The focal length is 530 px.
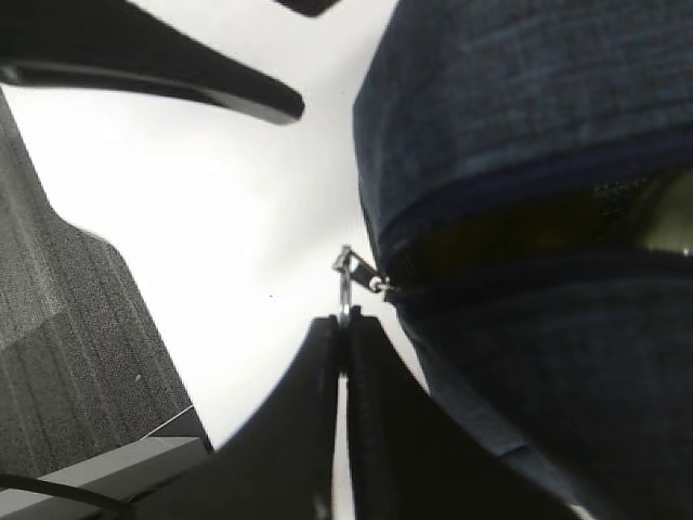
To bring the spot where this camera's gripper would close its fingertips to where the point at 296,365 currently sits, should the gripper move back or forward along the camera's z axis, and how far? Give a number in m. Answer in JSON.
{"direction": "back", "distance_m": 0.028}

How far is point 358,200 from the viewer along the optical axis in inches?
11.70

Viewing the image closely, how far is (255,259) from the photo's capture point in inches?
11.61

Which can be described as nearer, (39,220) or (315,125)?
(315,125)

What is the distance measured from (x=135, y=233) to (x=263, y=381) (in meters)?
0.124

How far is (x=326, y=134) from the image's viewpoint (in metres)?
0.322

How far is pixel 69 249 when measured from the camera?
1.327m

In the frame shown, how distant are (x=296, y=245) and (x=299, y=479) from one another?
0.233 m

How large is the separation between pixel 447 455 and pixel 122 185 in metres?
0.313

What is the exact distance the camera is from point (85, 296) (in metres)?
1.264

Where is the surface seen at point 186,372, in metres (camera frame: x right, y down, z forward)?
(-0.083, 0.067, 0.273)

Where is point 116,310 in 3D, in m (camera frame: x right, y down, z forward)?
(-0.535, 0.161, 1.230)

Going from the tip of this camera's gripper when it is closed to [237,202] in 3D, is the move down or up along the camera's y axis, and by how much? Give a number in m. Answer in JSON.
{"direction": "up", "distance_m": 0.048}

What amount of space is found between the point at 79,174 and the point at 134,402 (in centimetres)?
93.1

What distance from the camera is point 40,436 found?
1150mm

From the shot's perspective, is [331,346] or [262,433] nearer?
[262,433]

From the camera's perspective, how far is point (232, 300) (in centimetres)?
28.7

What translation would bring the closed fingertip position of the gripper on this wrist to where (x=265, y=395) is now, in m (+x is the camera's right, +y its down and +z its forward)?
(-0.040, 0.051, 0.141)

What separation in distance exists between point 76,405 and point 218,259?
3.502ft

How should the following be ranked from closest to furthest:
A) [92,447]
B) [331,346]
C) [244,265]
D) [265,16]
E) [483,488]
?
1. [483,488]
2. [331,346]
3. [244,265]
4. [265,16]
5. [92,447]

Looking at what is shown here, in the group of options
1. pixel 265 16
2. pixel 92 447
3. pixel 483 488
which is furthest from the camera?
pixel 92 447

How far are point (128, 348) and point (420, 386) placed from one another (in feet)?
4.030

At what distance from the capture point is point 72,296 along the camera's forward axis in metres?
1.272

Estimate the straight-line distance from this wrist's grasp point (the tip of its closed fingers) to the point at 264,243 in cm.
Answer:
18.4

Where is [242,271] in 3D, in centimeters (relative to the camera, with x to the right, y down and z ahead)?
(-5.9, 1.7, 29.3)

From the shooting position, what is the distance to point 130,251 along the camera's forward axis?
1.021 ft

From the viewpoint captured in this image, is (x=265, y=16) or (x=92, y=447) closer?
(x=265, y=16)
